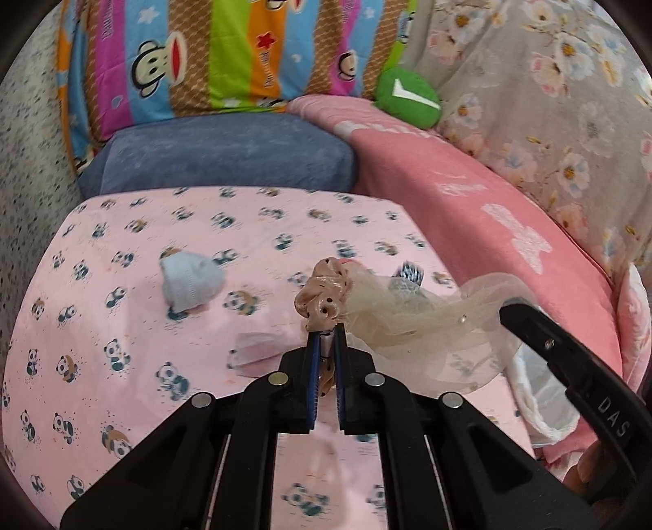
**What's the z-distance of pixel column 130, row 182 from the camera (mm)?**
381 mm

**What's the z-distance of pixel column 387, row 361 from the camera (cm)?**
14.5 cm

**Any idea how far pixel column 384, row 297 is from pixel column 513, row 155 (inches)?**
45.1 in

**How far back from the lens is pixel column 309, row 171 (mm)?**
667 mm

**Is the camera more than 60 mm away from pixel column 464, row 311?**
yes

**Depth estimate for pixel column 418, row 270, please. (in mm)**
366 mm

